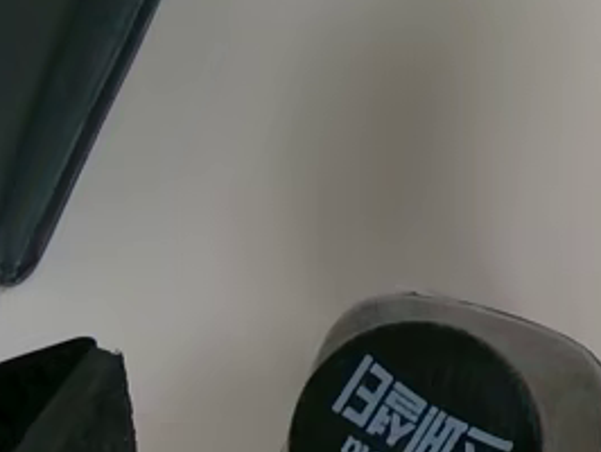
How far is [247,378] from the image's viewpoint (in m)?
0.303

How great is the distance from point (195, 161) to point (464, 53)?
0.104m

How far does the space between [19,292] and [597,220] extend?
20.5 centimetres

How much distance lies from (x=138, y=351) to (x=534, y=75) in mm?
169

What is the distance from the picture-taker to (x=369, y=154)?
31.5 cm

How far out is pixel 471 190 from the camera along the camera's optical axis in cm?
30.2

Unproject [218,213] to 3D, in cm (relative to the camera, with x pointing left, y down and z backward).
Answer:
(2.8, -0.4, -32.2)

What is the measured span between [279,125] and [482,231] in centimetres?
8.4

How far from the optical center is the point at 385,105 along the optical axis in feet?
1.047

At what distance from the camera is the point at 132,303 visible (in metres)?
0.320

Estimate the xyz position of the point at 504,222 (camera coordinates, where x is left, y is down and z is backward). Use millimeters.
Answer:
(-70, -1, -296)

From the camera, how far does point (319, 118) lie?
32.3cm

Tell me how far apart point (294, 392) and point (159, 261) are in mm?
68

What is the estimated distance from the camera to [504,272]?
0.956ft

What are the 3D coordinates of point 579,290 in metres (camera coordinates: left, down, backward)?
(-0.093, 0.021, -0.284)

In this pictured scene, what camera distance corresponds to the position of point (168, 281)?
0.319 metres

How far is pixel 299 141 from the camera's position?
32.3 centimetres
